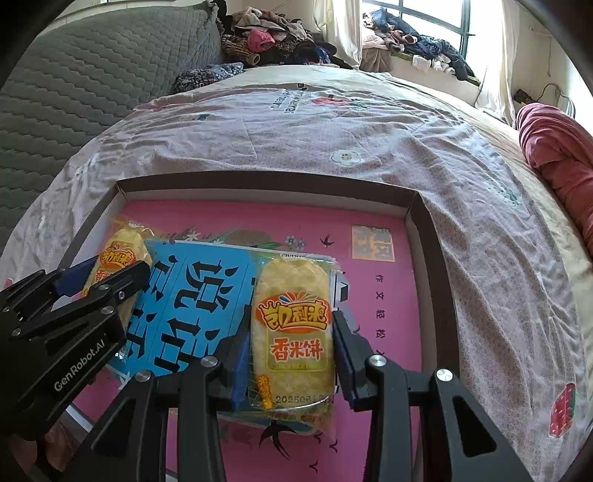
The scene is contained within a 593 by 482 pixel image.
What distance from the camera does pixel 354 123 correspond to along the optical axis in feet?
0.921

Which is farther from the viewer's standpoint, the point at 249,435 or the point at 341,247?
the point at 341,247

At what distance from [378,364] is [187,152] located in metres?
0.296

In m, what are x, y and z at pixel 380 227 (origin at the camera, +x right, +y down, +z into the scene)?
(0.067, -0.025, 0.168)

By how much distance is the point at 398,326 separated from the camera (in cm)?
12.4

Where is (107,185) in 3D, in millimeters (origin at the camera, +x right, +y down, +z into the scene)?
(-266, -105, 229)

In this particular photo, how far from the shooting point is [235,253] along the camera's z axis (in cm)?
15.9

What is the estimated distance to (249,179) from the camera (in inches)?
6.92

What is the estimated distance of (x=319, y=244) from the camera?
162mm

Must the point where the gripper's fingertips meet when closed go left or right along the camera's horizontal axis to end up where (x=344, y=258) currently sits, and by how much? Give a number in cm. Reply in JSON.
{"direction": "right", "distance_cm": 3.3}

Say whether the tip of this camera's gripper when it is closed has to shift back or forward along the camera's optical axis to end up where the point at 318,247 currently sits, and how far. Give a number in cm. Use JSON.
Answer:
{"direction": "forward", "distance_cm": 3.1}

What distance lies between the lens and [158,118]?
36.9 cm

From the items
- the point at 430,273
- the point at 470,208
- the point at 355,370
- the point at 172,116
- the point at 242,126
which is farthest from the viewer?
the point at 172,116

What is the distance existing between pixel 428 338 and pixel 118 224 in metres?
0.280

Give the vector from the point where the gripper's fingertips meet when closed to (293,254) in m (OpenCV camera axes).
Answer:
(-0.002, -0.040, 0.027)

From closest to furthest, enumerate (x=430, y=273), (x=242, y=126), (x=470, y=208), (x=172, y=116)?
(x=430, y=273) → (x=470, y=208) → (x=242, y=126) → (x=172, y=116)

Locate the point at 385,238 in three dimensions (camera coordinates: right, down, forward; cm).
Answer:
(6.9, -1.6, 16.2)

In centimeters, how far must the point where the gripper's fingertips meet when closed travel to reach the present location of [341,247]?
6.3

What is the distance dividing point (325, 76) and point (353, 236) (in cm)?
89.0

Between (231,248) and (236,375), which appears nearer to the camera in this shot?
(236,375)

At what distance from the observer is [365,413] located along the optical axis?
9.7cm

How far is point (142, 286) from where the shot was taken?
129 millimetres

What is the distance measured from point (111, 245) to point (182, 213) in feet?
0.237

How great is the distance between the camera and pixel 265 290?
10.5 cm

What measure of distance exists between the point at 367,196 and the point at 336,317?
0.108m

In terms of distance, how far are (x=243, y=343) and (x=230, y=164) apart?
19.6 cm

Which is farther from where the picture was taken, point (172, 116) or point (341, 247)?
point (172, 116)
